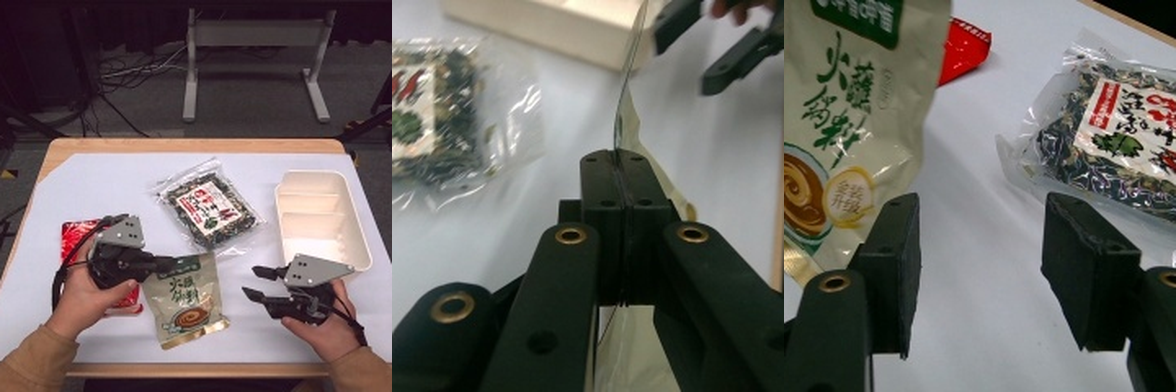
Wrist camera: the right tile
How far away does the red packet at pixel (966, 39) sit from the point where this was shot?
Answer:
362 millimetres
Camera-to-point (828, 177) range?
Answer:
169 millimetres
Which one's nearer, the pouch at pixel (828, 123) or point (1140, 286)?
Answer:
point (1140, 286)
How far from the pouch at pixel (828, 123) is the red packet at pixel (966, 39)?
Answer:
235 millimetres
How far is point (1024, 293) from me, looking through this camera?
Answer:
193 millimetres
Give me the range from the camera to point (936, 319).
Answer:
177 millimetres
